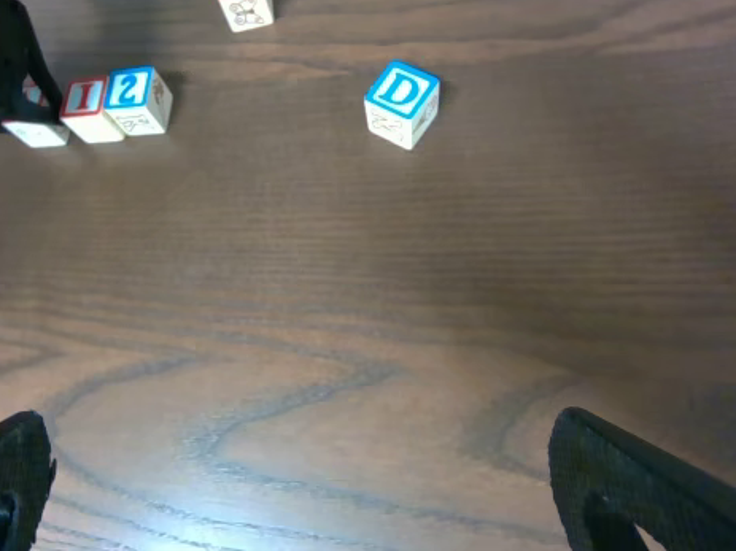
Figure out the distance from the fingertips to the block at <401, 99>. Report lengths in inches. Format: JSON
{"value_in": 9}
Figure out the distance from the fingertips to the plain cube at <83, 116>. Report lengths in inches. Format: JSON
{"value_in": 11}
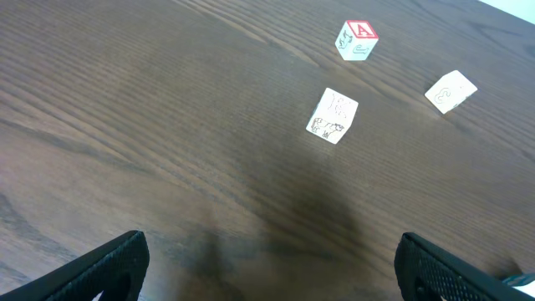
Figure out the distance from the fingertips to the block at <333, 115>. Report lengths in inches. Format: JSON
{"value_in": 6}
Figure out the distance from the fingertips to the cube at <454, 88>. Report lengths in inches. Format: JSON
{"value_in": 11}
